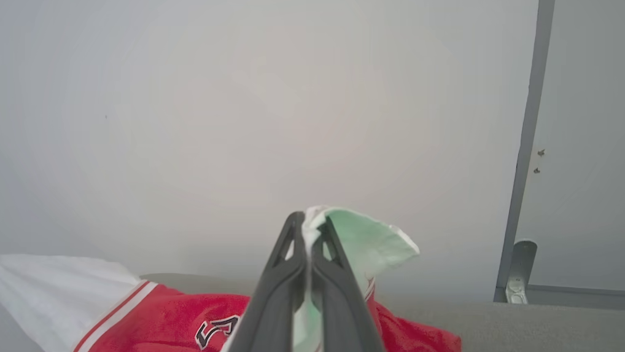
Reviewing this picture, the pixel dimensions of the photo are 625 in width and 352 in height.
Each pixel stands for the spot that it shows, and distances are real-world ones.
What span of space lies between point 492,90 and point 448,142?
9.8 centimetres

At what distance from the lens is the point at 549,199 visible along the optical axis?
558mm

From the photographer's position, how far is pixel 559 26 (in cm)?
39.1

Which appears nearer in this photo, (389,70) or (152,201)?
(389,70)

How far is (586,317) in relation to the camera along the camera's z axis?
0.416 meters

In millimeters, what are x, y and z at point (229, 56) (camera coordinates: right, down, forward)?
(-131, -188, 470)

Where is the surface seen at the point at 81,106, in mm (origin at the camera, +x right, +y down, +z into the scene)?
(-439, -132, 556)

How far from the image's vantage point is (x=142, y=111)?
1.796 ft

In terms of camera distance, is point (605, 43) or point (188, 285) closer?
point (605, 43)

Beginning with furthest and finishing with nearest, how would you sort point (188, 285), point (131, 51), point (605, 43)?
point (188, 285) > point (131, 51) > point (605, 43)

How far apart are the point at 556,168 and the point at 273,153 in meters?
0.496

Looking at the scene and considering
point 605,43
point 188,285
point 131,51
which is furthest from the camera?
point 188,285

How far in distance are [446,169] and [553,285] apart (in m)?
0.401

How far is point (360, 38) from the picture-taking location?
0.423 m

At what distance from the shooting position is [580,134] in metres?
0.474

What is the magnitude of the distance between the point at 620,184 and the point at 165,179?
83.7cm

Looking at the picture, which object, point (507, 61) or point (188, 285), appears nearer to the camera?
point (507, 61)

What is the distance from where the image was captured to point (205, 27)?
17.84 inches

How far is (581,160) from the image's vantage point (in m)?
0.504

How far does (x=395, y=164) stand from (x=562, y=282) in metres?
0.478

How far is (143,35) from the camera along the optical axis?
0.477 m

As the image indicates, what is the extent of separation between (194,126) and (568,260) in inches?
31.21

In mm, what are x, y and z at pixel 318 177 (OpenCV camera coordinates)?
(12, 4, 582)
